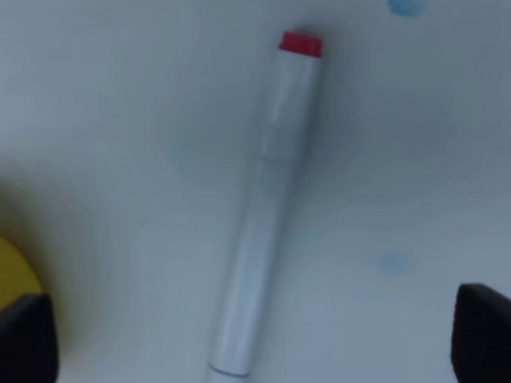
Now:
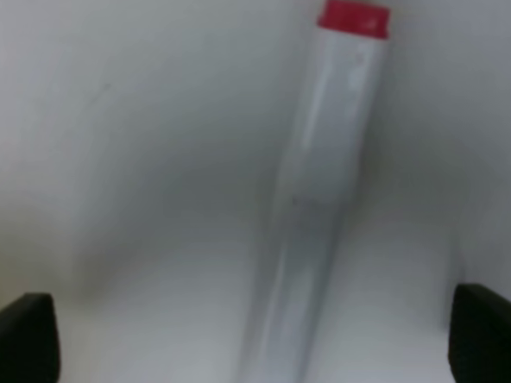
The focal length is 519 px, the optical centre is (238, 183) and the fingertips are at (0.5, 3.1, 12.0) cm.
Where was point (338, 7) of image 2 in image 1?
[290, 37]
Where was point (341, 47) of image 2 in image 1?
[292, 62]
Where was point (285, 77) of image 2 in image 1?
[256, 80]
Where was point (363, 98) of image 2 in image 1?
[307, 95]
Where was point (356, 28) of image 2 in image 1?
[302, 50]
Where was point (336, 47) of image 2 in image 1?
[289, 62]
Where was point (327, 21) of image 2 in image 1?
[284, 46]
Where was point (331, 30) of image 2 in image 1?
[286, 52]
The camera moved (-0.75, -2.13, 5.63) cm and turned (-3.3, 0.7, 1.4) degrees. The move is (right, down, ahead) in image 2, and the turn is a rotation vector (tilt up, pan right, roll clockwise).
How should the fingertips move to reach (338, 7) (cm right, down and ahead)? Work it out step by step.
Match in image 1: (290, 37)
Lens distortion: small
Corrected for the turn = (290, 37) rotated by (3.3, -0.7, -1.4) degrees = (280, 3)
Parallax in x = 280 - 338 = -58 px
Pixels from centre = 280 - 238 = 42 px
Depth = (focal length · move right - pixels from centre · move ahead) / parallax = (519 · (-0.75) - 42 · 5.63) / (-58) = (-389.25 - 236.46) / (-58) = -625.71 / (-58) = 10.8 cm
Right of the camera = (x - centre x) · depth / focal length = (338 - 238) · 10.8 / 519 = 2.1 cm
Down from the camera = (y - centre y) · depth / focal length = (7 - 183) · 10.8 / 519 = -3.7 cm
From the fingertips = (right, down, depth) - fingertips = (2.1, -3.7, 10.8) - (0.5, 3.1, 12.0) = (1.6, -6.8, -1.2) cm
Between the fingers? no
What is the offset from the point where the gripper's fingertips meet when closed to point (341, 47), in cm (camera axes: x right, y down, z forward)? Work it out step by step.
Match in image 1: (292, 62)
Lens distortion: small
Corrected for the turn = (292, 62) rotated by (3.3, -0.7, -1.4) degrees = (283, 29)
Parallax in x = 283 - 341 = -58 px
Pixels from centre = 283 - 238 = 45 px
Depth = (focal length · move right - pixels from centre · move ahead) / parallax = (519 · (-0.75) - 45 · 5.63) / (-58) = (-389.25 - 253.35) / (-58) = -642.6 / (-58) = 11.1 cm
Right of the camera = (x - centre x) · depth / focal length = (341 - 238) · 11.1 / 519 = 2.2 cm
Down from the camera = (y - centre y) · depth / focal length = (47 - 183) · 11.1 / 519 = -2.9 cm
From the fingertips = (right, down, depth) - fingertips = (2.2, -2.9, 11.1) - (0.5, 3.1, 12.0) = (1.7, -6.0, -0.9) cm
Between the fingers? no
